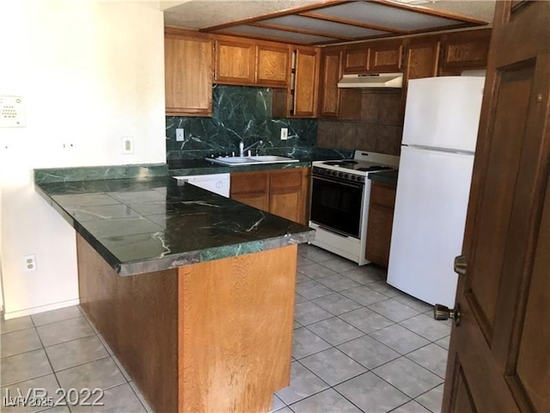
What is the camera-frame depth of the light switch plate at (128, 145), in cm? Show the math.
Opposite edges: (127, 136), (127, 154)
Actual size across the view ≈ 12.7 cm
Size in the image = 154 - 136 = 18 px
Focal length ≈ 440 px
Depth = focal length * actual size / size in the image = 440 * 12.7 / 18 = 310.4 cm
